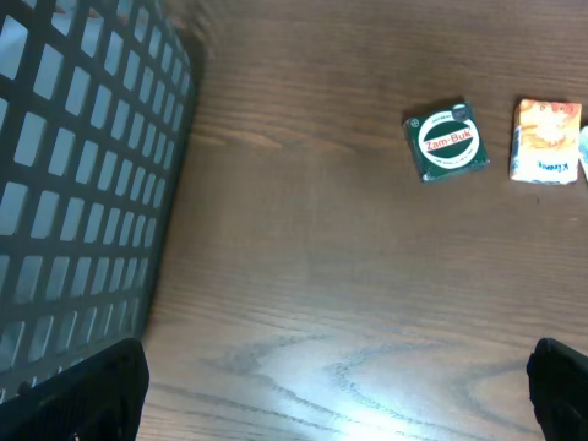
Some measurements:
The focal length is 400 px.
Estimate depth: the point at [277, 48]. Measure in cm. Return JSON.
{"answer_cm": 42.6}
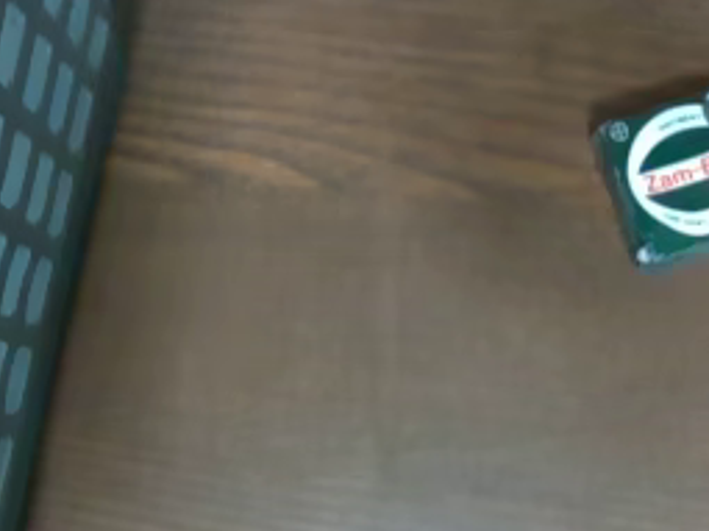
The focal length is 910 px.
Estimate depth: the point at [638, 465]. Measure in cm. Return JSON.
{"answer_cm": 36.8}
